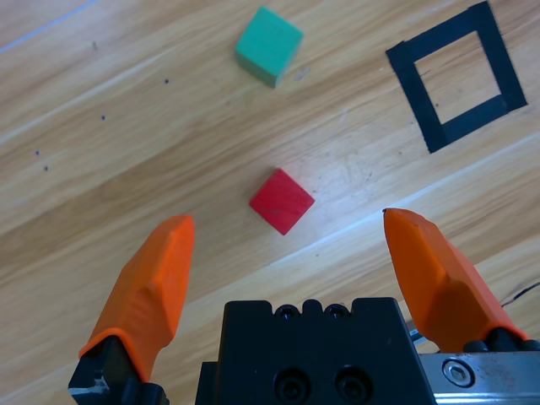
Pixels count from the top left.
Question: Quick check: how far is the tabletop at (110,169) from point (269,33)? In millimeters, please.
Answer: 184 mm

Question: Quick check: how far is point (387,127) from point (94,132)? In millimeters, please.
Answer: 269 mm

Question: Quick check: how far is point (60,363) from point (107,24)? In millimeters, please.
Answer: 324 mm

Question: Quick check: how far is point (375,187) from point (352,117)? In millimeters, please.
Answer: 68 mm

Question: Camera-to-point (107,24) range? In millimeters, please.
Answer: 291 mm

